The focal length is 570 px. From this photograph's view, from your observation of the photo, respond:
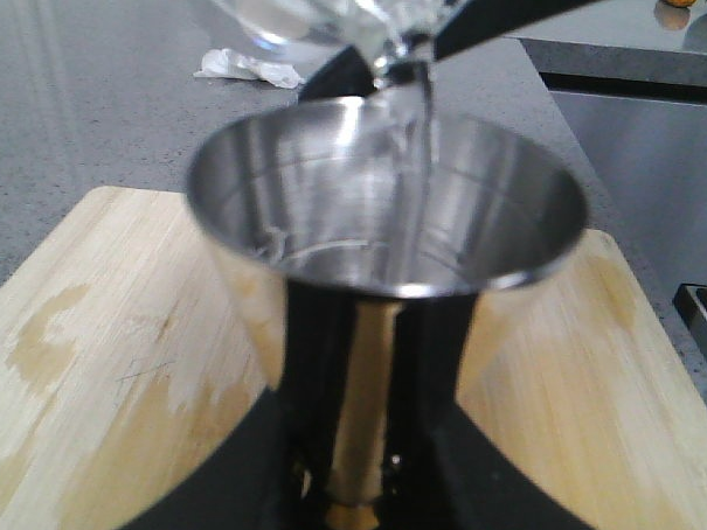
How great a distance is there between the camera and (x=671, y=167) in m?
0.747

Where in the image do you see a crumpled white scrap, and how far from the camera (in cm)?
[244,65], 48.5 cm

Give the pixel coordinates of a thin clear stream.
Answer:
(424, 97)

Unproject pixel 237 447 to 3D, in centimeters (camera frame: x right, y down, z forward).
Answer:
(-1.5, 2.4, 7.8)

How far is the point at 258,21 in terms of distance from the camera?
0.083 meters

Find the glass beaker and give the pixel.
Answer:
(321, 8)

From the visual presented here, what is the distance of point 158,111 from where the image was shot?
0.436m

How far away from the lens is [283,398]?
0.073 metres

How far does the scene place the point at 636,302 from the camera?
0.844ft

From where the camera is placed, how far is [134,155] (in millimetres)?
376

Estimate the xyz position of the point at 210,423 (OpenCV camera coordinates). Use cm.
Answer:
(-4.7, 5.2, 19.3)

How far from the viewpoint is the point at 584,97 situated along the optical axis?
2.316ft

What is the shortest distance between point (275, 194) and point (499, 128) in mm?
34

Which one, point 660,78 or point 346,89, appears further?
point 660,78

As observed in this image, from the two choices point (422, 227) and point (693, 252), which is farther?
point (693, 252)

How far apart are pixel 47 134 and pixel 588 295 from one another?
0.355 m

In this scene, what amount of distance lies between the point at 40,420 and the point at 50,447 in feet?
0.040

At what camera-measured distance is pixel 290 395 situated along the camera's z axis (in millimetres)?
70

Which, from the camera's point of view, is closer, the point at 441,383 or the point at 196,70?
the point at 441,383
